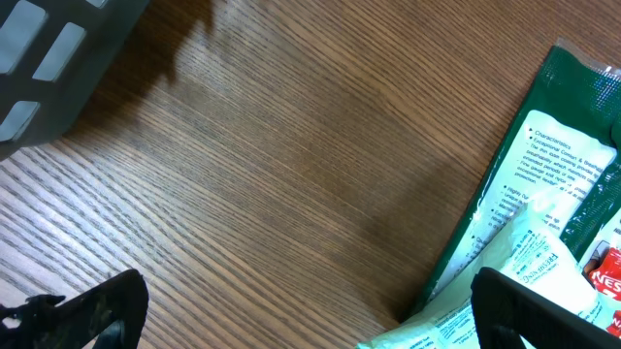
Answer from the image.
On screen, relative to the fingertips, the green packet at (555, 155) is higher.
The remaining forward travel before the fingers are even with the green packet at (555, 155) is 3.6 inches.
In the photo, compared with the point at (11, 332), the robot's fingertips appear higher.
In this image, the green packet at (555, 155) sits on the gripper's right.
